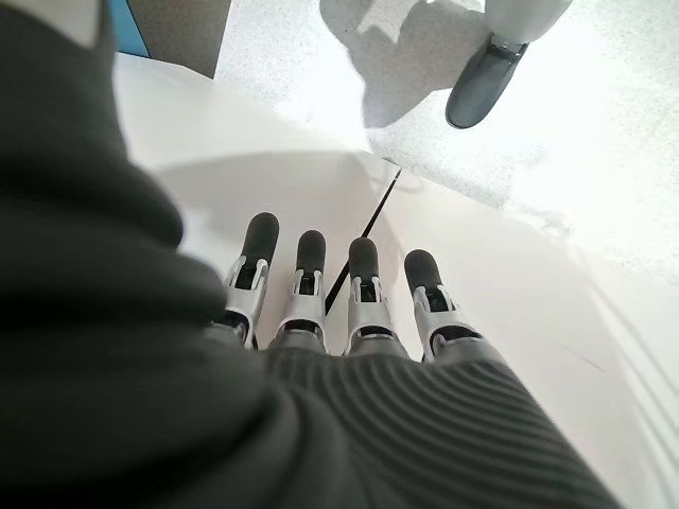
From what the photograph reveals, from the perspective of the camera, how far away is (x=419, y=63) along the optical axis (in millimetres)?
489

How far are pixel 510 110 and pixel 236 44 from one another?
458 mm

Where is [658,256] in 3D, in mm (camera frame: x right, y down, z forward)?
(536, -2, 484)

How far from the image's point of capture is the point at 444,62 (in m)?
0.485

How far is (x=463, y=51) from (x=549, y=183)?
0.246m

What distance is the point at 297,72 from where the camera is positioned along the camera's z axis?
532mm

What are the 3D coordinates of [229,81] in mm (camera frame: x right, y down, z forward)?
(-148, -314, 565)

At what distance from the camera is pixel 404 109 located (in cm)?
51.5

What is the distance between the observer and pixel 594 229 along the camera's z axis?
0.507m

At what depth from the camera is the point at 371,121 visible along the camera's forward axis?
533 mm

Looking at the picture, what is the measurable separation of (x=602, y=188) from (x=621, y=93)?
0.134m

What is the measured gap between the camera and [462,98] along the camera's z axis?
48.4 centimetres

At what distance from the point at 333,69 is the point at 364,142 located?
12.5 centimetres

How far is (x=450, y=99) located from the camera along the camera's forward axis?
49.6 centimetres

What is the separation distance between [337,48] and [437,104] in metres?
0.182

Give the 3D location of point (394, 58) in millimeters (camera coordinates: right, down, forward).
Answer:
(125, -308, 493)

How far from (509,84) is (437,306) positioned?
0.536 meters

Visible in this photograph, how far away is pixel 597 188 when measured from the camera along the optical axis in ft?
1.601
